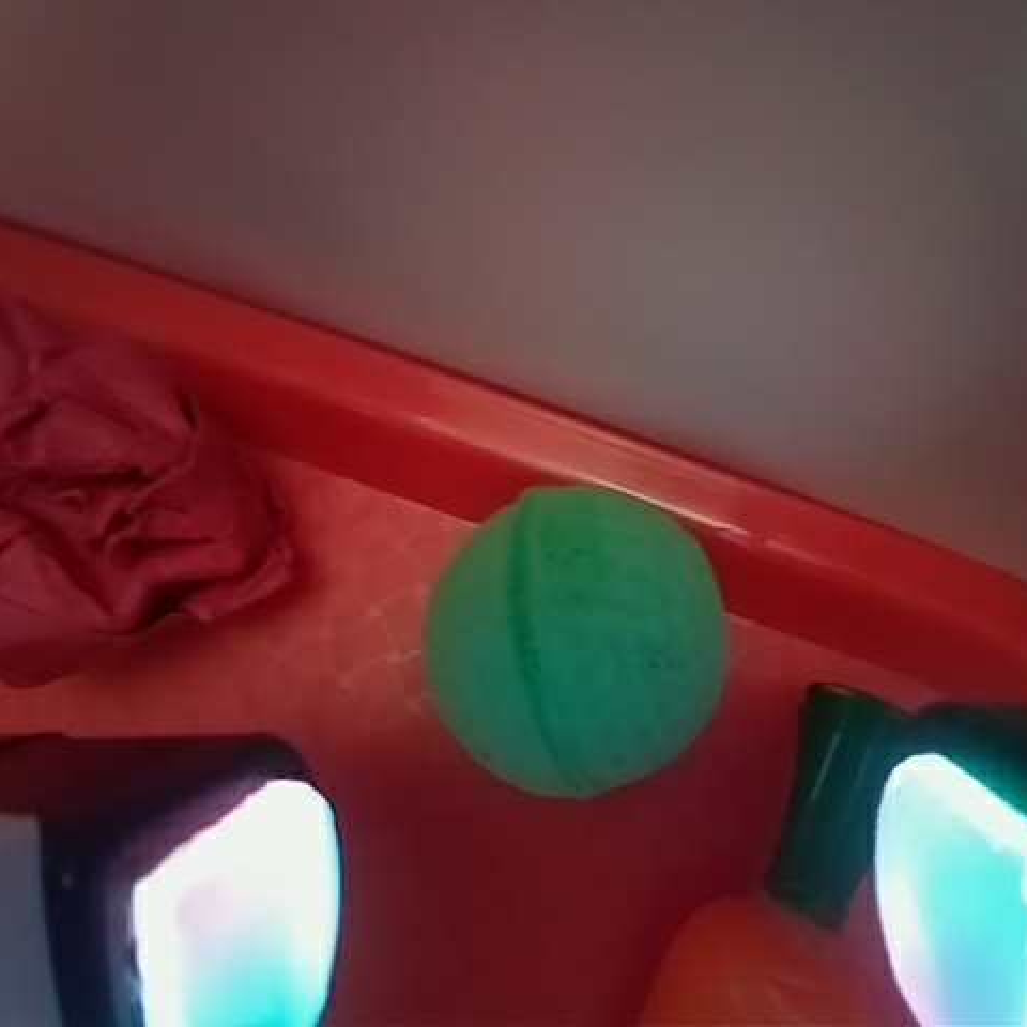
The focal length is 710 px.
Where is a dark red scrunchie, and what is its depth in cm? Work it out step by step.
Position in the image: (75, 503)
Edges: (110, 339), (110, 655)
Apparent span = 655 − 339 = 316 px
True span ≈ 4.3 cm
Distance = focal length × true span / apparent span = 710 × 4.3 / 316 = 9.7 cm
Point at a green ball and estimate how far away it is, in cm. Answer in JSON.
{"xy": [578, 640], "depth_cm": 8.3}
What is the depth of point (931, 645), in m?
0.119
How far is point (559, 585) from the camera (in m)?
0.084
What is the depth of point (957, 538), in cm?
11.7
